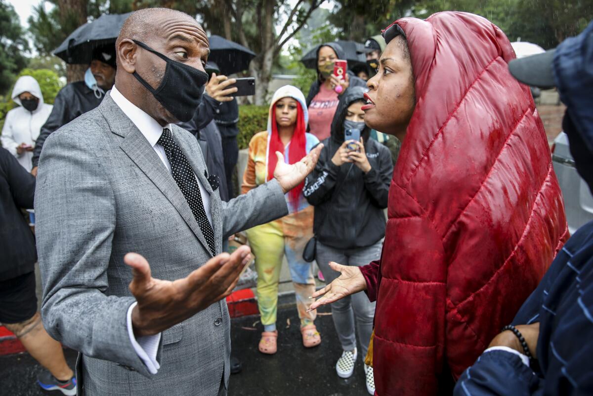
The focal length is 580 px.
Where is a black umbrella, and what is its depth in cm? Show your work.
Location: (91, 38)
Edge pixels: (61, 57), (130, 12)
Size in the image = sqrt((130 - 61)^2 + (57 - 12)^2) = 82 px
Actual size: about 47.8 cm
Distance = focal length * actual size / size in the image = 580 * 47.8 / 82 = 338.1 cm
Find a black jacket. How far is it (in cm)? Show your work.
Location: (349, 189)
Edge pixels: (348, 247), (352, 88)
Size in the image = sqrt((352 - 348)^2 + (247 - 88)^2) = 159 px
Actual size: about 84.4 cm
Distance = focal length * actual size / size in the image = 580 * 84.4 / 159 = 307.9 cm
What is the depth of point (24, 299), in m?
2.858
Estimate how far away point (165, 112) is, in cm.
186.0
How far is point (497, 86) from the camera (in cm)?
164.8
